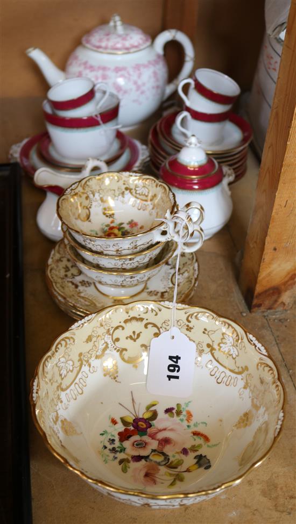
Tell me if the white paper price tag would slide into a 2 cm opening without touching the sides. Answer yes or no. no
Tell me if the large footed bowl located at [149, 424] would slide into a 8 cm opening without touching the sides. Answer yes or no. no
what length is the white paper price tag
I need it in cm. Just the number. 5.4
